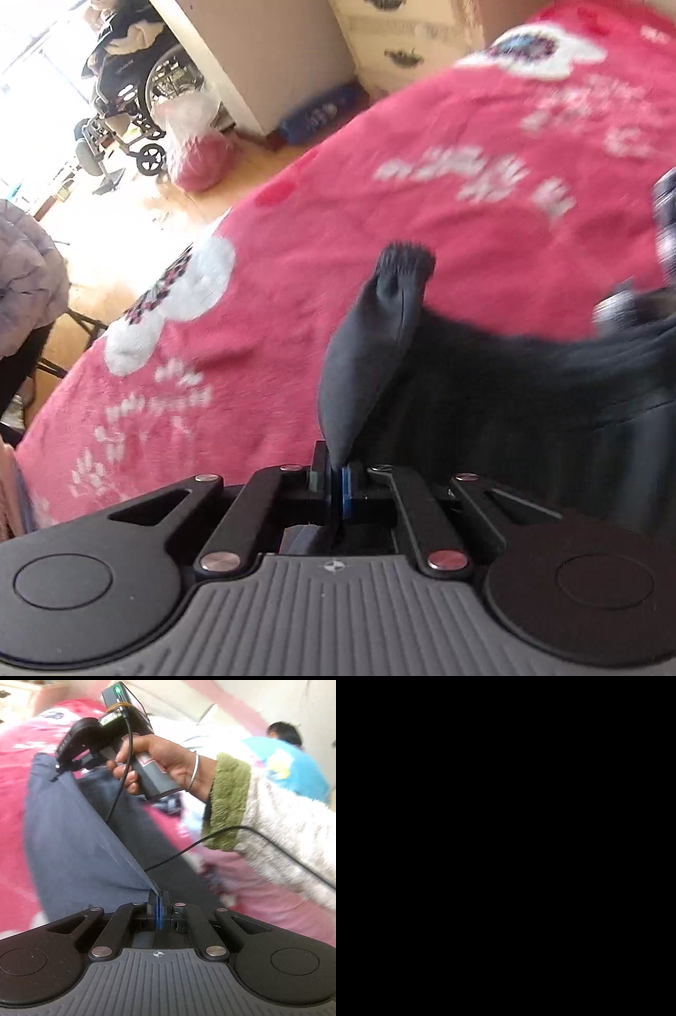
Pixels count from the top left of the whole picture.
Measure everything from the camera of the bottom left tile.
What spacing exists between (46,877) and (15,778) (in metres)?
0.270

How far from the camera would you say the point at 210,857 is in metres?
0.555

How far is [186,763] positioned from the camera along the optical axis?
23.1cm

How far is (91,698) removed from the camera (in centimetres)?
83.1

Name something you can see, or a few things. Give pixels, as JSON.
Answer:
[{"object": "cable", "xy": [256, 832]}]

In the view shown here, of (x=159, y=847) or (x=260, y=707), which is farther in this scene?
(x=260, y=707)

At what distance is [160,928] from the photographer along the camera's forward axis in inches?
4.07

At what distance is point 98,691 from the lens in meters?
0.807

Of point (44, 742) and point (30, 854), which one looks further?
point (44, 742)

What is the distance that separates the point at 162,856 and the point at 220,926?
37.8 centimetres

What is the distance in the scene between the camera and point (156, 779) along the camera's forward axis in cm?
23.0

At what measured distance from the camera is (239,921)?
8.5cm

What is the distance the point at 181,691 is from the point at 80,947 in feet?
4.119

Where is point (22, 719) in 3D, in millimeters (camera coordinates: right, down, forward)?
(-753, -682, 624)

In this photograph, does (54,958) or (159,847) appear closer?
(54,958)

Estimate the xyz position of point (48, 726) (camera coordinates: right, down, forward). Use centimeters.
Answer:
(-43.0, -44.8, 50.2)

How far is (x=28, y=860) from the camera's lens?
10.44 inches
